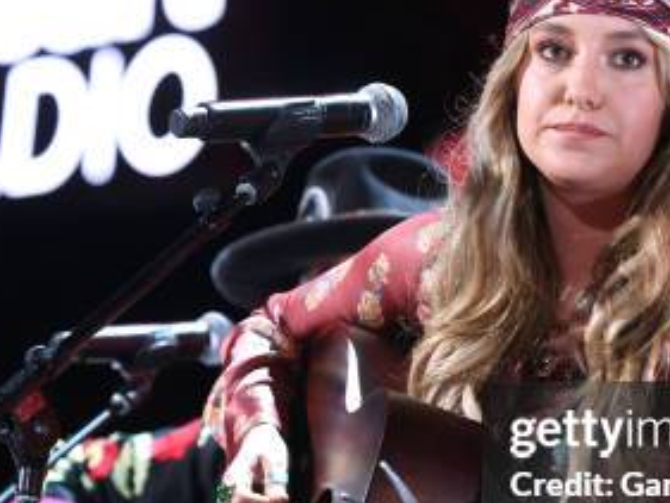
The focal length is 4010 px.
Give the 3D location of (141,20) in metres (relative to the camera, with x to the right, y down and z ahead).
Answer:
(-0.59, -0.70, 12.24)

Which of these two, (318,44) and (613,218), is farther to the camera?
(318,44)

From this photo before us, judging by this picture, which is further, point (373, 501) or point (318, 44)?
point (318, 44)

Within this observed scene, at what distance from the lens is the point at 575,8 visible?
17.4 ft

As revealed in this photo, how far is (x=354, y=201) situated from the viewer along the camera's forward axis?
28.8 feet

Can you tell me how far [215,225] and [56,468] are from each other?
3.24 m

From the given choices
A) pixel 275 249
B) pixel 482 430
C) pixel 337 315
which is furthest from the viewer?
pixel 275 249

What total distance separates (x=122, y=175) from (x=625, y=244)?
22.7 feet

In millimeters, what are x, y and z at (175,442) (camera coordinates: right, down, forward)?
(-340, 406, 8545)

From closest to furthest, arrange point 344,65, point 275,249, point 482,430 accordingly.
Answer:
point 482,430 < point 275,249 < point 344,65

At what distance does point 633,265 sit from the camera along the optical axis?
511 centimetres

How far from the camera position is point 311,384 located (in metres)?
5.98

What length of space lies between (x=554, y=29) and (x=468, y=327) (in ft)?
1.37

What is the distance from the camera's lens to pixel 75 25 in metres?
12.5

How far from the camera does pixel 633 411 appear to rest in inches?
192

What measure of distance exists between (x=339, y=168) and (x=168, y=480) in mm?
869

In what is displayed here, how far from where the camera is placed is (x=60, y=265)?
12410mm

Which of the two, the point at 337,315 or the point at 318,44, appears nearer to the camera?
the point at 337,315

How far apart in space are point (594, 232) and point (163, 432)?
3.39 m

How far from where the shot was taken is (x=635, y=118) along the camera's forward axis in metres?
5.27

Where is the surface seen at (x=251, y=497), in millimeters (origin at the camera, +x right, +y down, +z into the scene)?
(-111, 328, 5353)

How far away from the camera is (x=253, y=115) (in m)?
5.57

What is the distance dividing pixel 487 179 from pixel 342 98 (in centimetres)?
24
